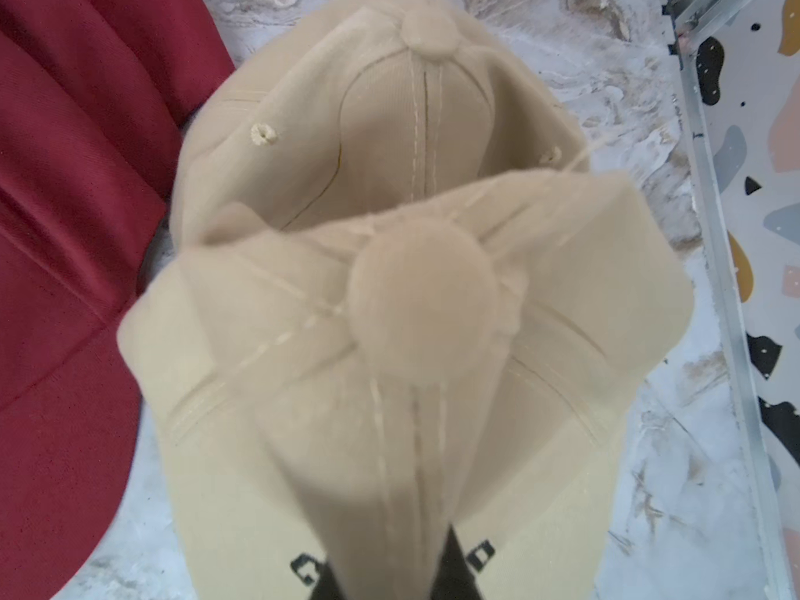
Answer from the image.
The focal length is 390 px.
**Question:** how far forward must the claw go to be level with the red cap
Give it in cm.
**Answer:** 7.1 centimetres

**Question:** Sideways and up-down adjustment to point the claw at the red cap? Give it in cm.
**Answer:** left: 14.3 centimetres and up: 4.1 centimetres

